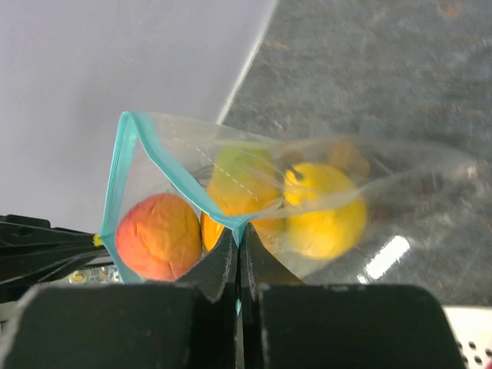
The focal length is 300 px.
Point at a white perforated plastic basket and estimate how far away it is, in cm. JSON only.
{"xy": [470, 322], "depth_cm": 27.1}
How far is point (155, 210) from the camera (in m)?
0.220
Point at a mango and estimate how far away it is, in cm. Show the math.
Pixel: (157, 234)
Edges: (131, 268), (191, 208)
Span in pixels = √((191 - 131)² + (268 - 208)²) = 85 px
Actual span ≈ 6.3 cm
Depth = focal length · actual span / span in pixels = 300 · 6.3 / 85 = 22.2 cm
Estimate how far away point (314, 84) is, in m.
0.423
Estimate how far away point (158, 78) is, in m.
0.552
